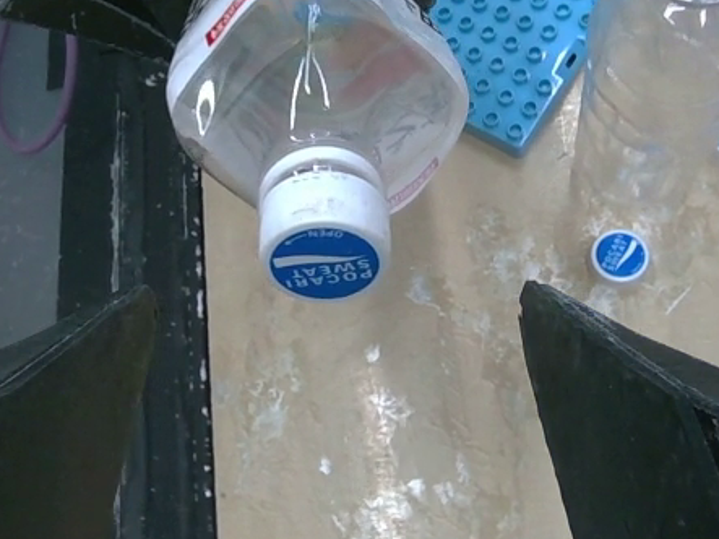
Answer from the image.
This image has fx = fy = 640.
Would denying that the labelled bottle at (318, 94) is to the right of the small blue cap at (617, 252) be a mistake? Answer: No
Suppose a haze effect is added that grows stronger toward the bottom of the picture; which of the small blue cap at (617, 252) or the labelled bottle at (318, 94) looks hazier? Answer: The small blue cap
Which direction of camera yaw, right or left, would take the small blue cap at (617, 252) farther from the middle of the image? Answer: Left
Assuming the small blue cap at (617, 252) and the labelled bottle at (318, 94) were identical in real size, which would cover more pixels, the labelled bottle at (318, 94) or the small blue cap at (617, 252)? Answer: The labelled bottle
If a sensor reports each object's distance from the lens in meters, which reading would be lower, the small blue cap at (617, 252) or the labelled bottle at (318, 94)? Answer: The labelled bottle
